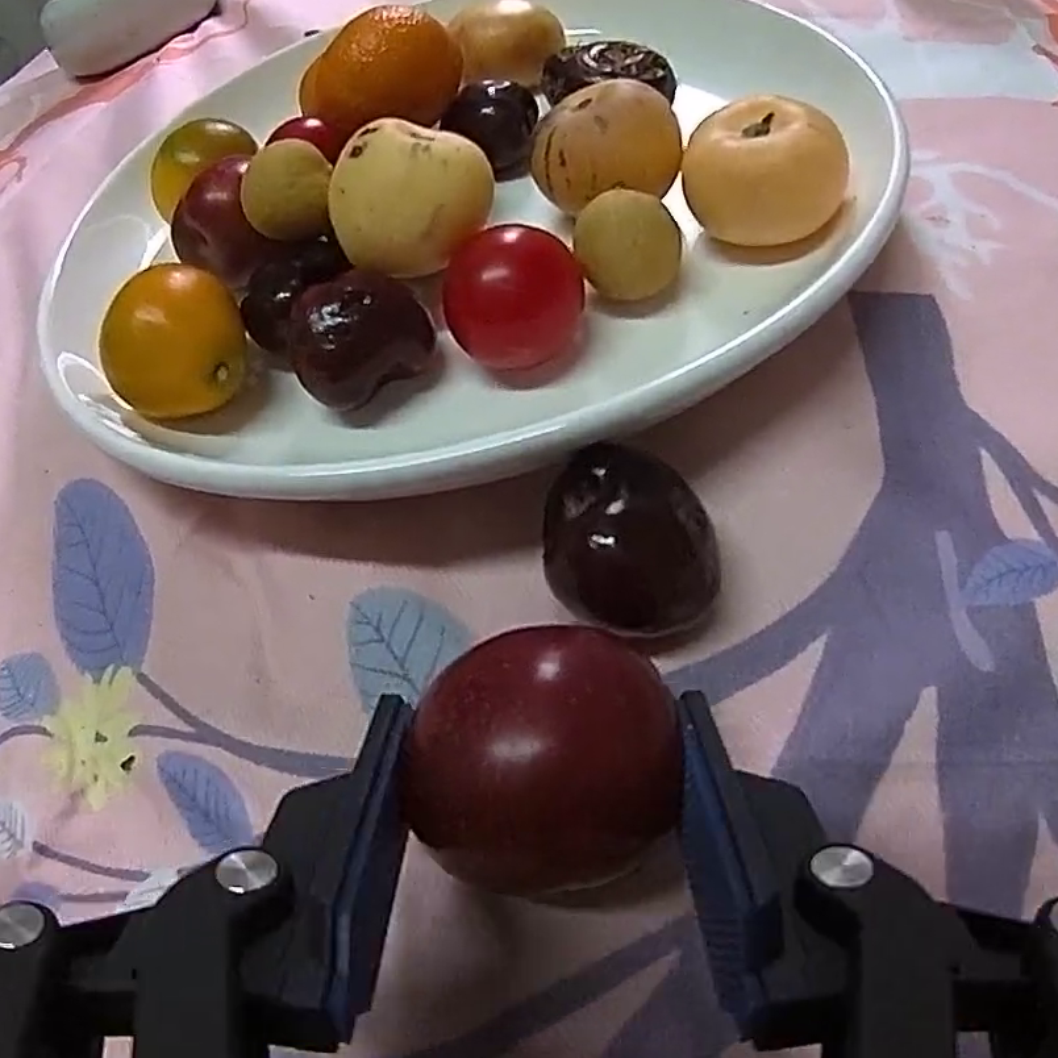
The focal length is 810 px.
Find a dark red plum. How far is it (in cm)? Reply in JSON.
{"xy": [544, 755], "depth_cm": 10.0}
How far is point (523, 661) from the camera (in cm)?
10.9
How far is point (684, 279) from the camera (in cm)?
19.5
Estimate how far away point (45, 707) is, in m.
0.157
